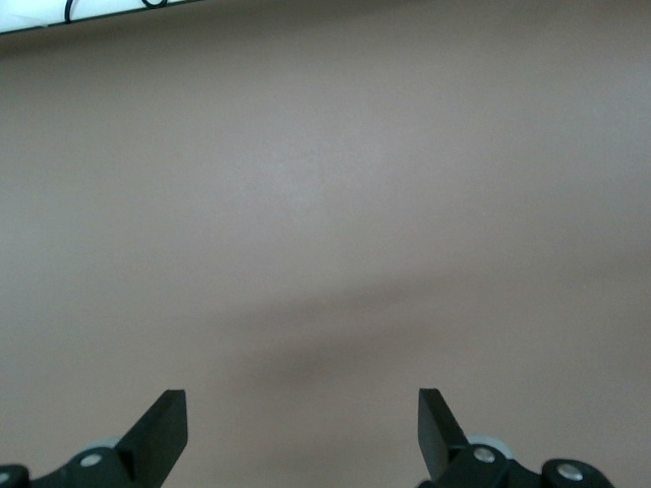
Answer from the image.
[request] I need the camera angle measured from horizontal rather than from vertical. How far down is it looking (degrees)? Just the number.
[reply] 86
